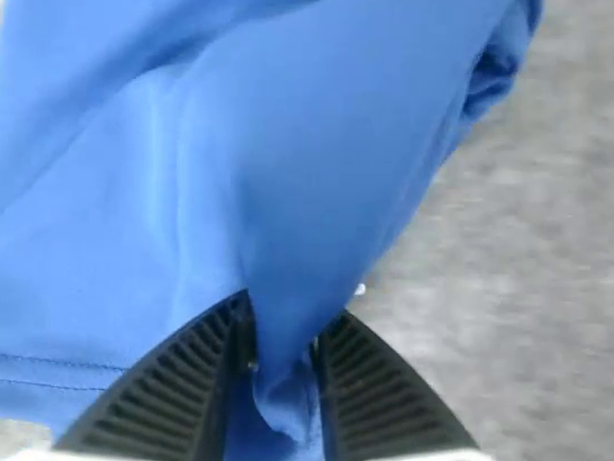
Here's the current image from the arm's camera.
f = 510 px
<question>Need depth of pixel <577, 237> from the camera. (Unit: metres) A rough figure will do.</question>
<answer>around 0.17 m</answer>
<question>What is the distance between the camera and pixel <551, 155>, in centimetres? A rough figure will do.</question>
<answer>around 17 cm</answer>
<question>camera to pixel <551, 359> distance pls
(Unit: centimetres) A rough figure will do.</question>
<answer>around 19 cm</answer>
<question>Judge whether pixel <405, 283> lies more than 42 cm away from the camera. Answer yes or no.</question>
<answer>no</answer>
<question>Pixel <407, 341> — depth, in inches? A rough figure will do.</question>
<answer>around 8 in</answer>
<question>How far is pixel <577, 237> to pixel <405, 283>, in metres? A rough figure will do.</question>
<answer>around 0.06 m</answer>
